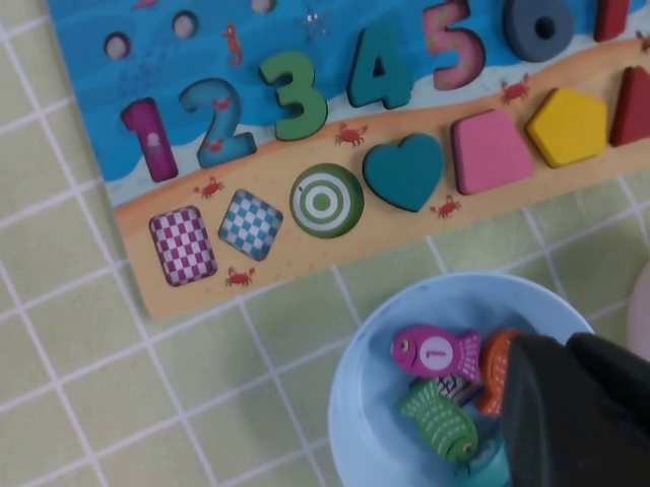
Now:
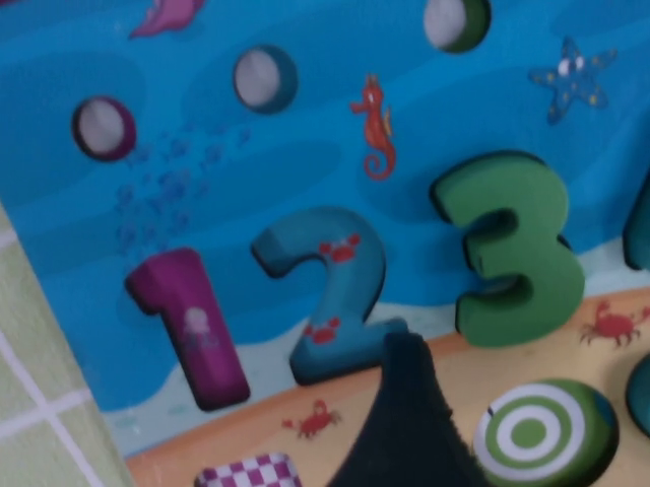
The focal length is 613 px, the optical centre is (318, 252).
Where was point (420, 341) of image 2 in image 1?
on the gripper
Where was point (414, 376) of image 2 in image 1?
on the gripper
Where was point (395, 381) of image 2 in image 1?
on the gripper
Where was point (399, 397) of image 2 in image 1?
on the gripper
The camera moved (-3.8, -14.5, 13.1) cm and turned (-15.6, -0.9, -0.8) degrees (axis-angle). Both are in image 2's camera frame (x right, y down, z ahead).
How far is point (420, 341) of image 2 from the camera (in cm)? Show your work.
Same point in image 1: it moves with the camera, so can't triangulate
Estimated depth ≈ 10.8 cm
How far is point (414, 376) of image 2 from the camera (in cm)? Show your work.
Same point in image 1: it moves with the camera, so can't triangulate
Estimated depth ≈ 9.4 cm
